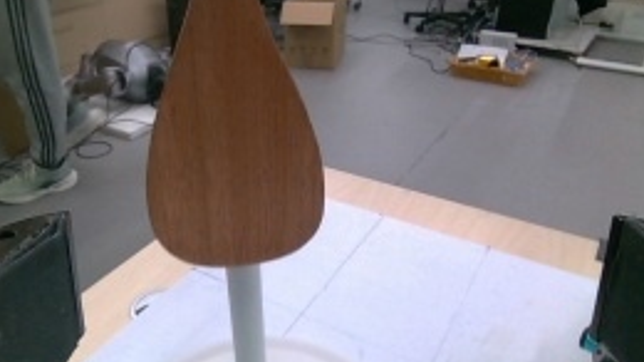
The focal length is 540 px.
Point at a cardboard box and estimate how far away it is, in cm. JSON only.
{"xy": [313, 18], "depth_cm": 287.6}
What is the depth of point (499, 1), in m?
3.27
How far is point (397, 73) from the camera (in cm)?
297.8
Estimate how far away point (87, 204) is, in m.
1.87
